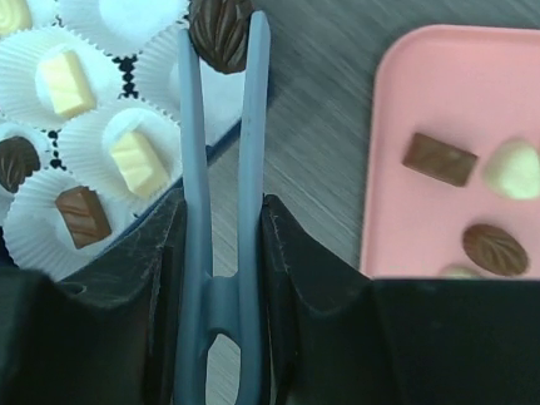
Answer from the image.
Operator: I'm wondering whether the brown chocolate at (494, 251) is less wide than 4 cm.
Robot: Yes.
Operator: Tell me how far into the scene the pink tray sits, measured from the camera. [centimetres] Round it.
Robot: About 27 cm from the camera.
